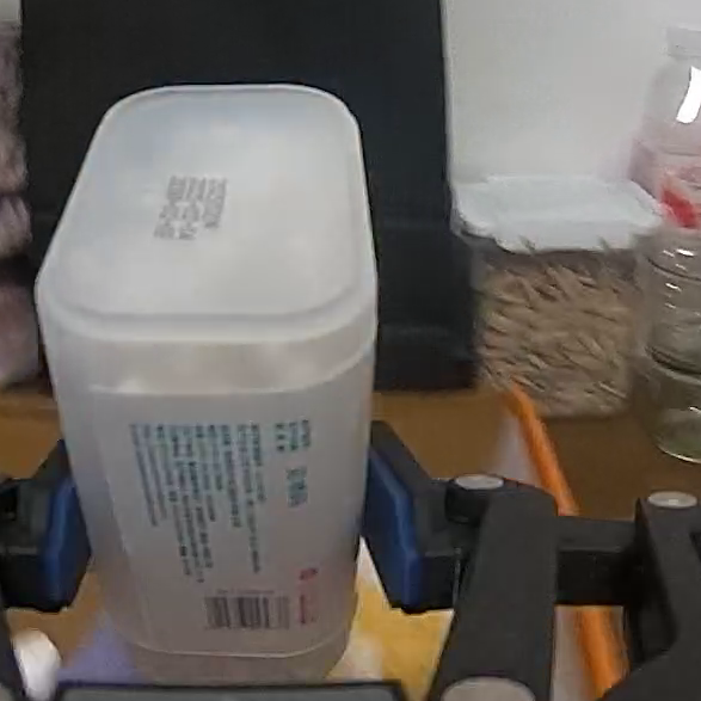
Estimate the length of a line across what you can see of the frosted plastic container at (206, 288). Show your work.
Real size ~ 3.5 cm
Opposite edges: (54, 384), (369, 384)
Size in the image = 369 - 54 = 315 px
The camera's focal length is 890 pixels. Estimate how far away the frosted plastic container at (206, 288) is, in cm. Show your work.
Depth = focal length * real size / size in the image = 890 * 3.5 / 315 = 9.9 cm
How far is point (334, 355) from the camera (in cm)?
9.2
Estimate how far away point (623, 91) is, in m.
0.538
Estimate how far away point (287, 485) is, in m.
0.098
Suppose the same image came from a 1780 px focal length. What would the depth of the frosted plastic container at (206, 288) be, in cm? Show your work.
Depth = focal length * real size / size in the image = 1780 * 3.5 / 315 = 19.8 cm
